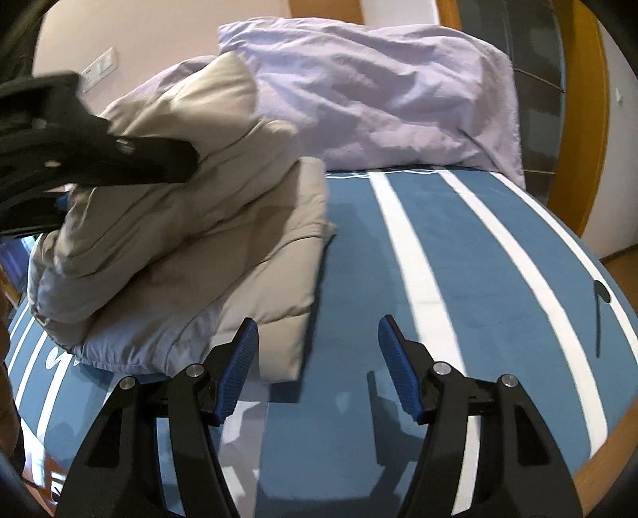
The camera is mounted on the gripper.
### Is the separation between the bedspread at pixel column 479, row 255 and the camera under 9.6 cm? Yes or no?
no

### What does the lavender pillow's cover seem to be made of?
Fabric

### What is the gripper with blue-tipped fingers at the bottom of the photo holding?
It isn't holding anything; its two fingers are open and empty.

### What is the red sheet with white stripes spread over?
The striped sheet is blue, not red; it's over a bed.

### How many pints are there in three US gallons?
There are 24 pints in three US gallons.

